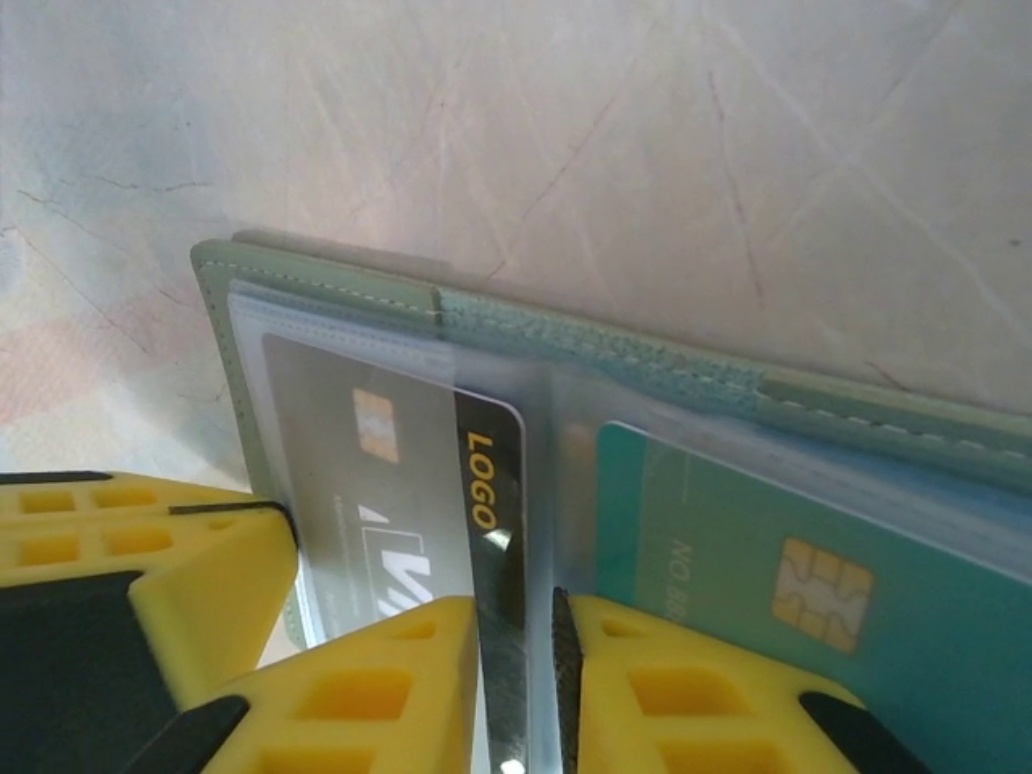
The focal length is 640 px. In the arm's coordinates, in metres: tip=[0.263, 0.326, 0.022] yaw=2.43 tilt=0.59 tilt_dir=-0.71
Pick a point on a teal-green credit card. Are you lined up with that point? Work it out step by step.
Teal-green credit card: pixel (726, 552)
Where the gripper would land: (529, 615)
Error right in the picture ≈ 0.025 m
Error up in the picture ≈ 0.024 m
Picture right, in the arm's axes = (cos(yaw), sin(yaw)) = (cos(2.43), sin(2.43)) = (-0.757, 0.653)
Picture up, in the arm's axes = (-sin(yaw), cos(yaw)) = (-0.653, -0.757)
Move = error right × picture right + error up × picture up = 0.025 × (-0.757, 0.653) + 0.024 × (-0.653, -0.757) = (-0.035, -0.002) m
New position = tip + move = (0.263, 0.326) + (-0.035, -0.002) = (0.228, 0.324) m
Distance to move = √((-0.035)² + (-0.002)²) = 0.035 m
Lined up (within 0.02 m)? 0.035 ≥ 0.02, so no
